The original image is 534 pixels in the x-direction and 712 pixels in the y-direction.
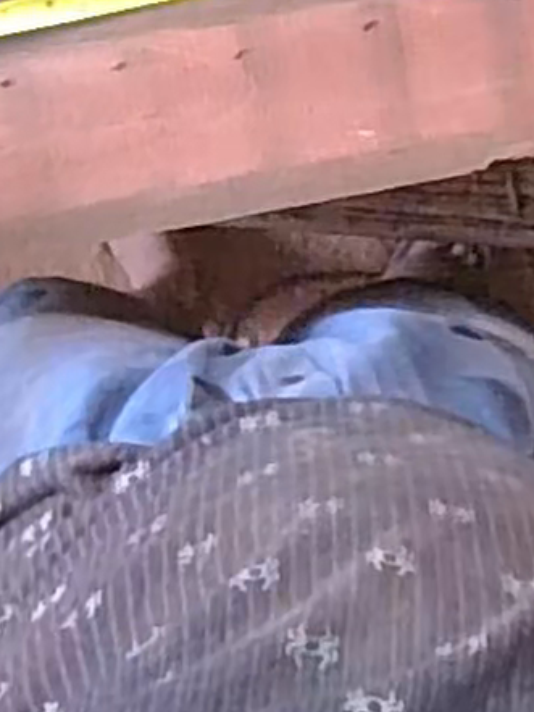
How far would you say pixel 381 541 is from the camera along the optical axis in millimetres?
346

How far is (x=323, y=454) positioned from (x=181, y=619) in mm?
84

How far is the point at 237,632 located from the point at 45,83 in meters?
0.39

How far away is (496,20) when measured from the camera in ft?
2.09

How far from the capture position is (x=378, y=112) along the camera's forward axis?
63.1cm

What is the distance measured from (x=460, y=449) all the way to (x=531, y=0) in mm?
329

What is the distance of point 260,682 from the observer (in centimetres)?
31.1

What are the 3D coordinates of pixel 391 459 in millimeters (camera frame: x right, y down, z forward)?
(41, 34, 394)

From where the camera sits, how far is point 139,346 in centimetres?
63.3

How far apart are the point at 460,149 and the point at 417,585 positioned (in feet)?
1.19

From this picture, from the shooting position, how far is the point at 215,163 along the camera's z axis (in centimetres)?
64.3

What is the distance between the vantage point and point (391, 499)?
36.6 cm

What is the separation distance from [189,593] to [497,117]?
15.39 inches

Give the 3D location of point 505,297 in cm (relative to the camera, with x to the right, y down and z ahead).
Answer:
(29.4, -7.5, 143.3)

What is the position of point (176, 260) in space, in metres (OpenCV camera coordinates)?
(-0.108, -0.114, 1.348)

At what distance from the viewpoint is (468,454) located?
412 mm

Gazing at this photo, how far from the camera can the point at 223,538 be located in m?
0.36
